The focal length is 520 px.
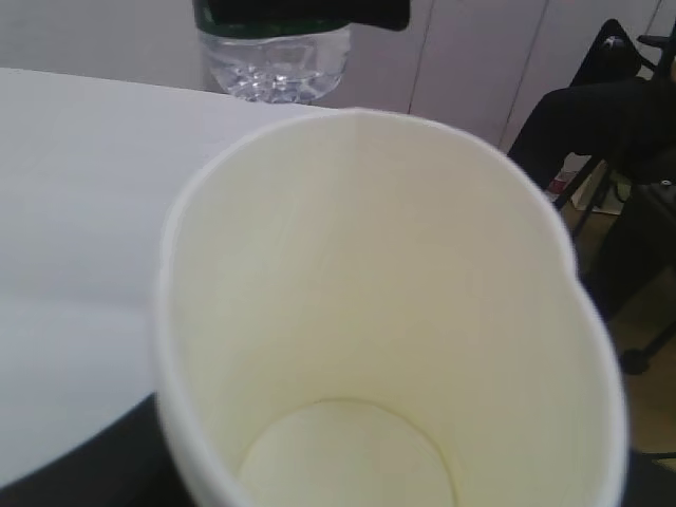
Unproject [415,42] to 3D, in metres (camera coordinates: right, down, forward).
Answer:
(0.287, -0.719, 1.939)

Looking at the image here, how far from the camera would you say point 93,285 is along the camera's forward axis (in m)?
0.26

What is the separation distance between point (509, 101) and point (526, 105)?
0.08 m

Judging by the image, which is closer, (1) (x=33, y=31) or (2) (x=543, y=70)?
(1) (x=33, y=31)

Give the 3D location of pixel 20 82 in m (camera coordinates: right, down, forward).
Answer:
(-0.280, -0.135, 0.462)

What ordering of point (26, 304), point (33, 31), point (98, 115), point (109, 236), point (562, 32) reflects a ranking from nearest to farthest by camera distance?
point (26, 304) < point (109, 236) < point (98, 115) < point (33, 31) < point (562, 32)

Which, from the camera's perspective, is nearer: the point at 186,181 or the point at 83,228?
the point at 83,228

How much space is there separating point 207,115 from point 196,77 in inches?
45.78

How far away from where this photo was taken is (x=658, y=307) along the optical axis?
62.38 inches

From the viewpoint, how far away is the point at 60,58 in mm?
856

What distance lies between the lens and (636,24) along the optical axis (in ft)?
6.53

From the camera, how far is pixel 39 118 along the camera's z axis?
1.336ft

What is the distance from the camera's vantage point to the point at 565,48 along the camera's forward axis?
200.1 cm

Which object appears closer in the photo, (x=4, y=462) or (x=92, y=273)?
(x=4, y=462)

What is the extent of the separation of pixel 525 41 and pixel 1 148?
78.22 inches

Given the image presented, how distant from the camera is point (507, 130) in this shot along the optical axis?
217.5cm

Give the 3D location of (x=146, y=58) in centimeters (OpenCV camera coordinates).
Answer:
(-42.1, -39.1, 115.0)

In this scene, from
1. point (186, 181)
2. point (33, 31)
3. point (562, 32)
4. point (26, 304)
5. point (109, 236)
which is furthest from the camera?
point (562, 32)

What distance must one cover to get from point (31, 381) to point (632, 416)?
134.4 centimetres

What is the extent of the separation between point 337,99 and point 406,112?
282mm

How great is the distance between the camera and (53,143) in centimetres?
37.8

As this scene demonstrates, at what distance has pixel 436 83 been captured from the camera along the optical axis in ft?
6.71

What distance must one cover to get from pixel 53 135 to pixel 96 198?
100 mm
